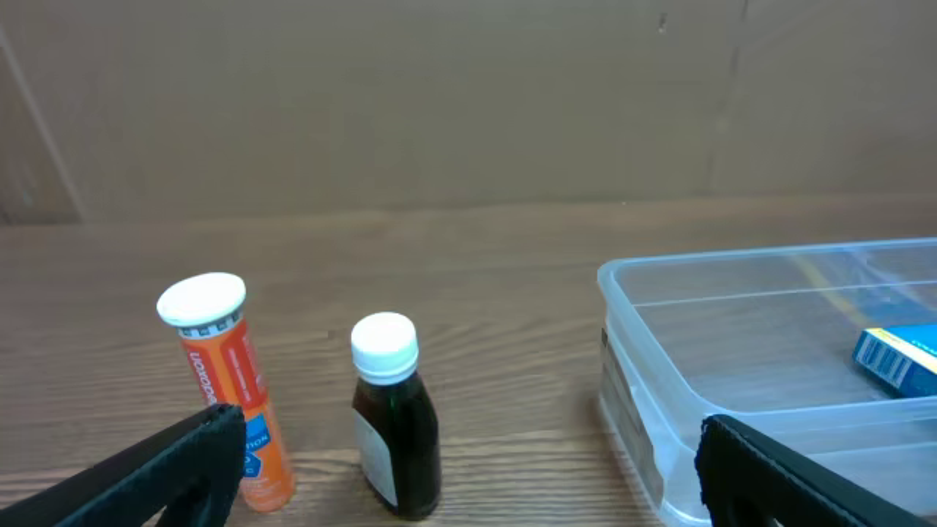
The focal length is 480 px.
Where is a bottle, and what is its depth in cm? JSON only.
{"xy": [396, 415], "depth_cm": 22.0}
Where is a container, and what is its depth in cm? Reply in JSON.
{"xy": [737, 324], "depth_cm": 32.7}
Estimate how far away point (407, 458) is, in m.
0.228
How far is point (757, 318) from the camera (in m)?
0.329
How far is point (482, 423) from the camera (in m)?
0.310
